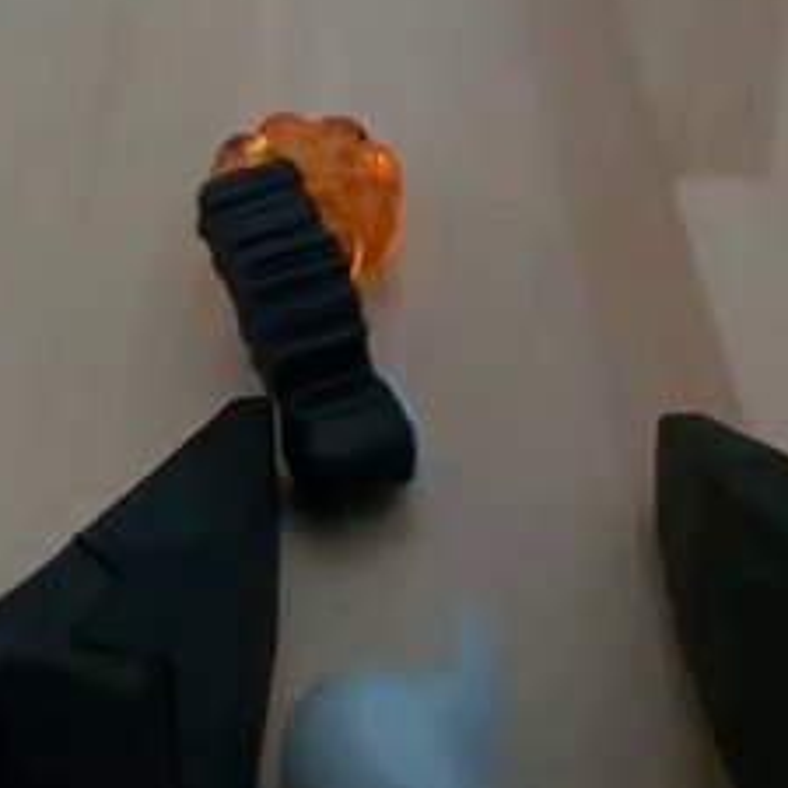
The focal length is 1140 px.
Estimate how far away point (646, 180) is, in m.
0.132
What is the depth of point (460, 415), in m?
0.111
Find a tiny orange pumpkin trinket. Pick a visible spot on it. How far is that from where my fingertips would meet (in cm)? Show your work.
Where the fingertips would meet: at (518, 474), depth ≈ 11.0 cm
Tiny orange pumpkin trinket: at (348, 166), depth ≈ 11.9 cm
Forward = object depth - fingertip depth = 11.9 - 11.0 = 0.9 cm
Right of the fingertips ≈ -1.7 cm
Down from the fingertips ≈ -3.1 cm
Distance = sqrt(forward^2 + right^2 + down^2) = sqrt(0.9^2 + (-1.7)^2 + (-3.1)^2) = 3.6 cm
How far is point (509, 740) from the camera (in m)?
0.091
